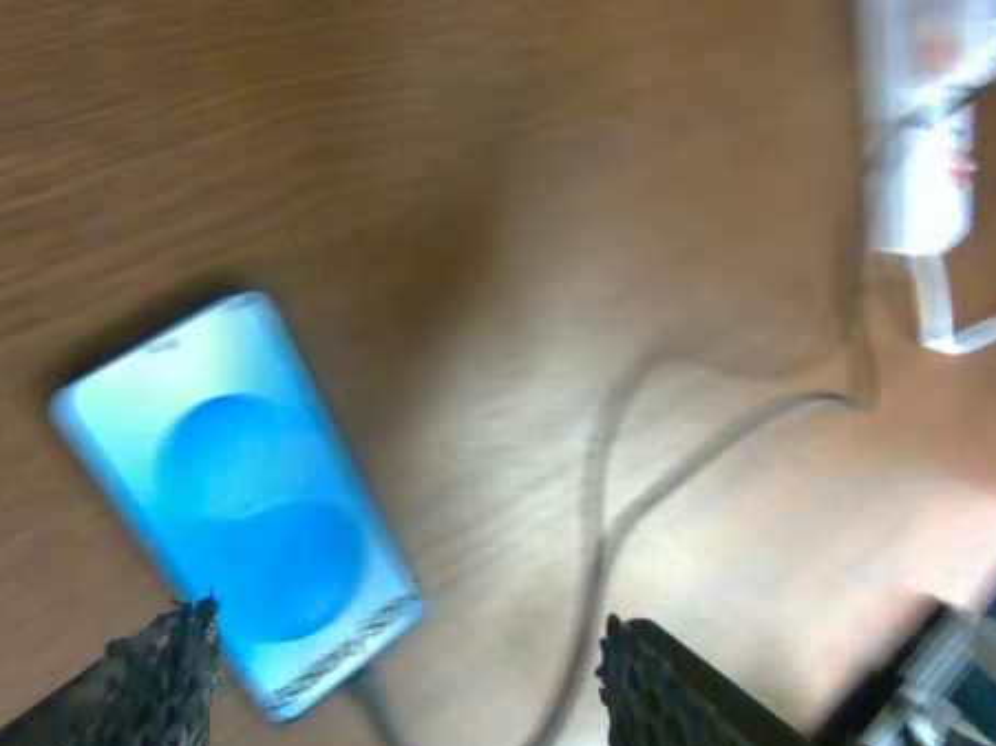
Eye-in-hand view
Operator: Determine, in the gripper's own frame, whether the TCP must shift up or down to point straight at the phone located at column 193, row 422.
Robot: Down.
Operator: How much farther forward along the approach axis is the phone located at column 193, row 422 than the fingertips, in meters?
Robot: Around 0.139m.
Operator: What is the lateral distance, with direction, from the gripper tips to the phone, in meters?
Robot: Left by 0.076m.
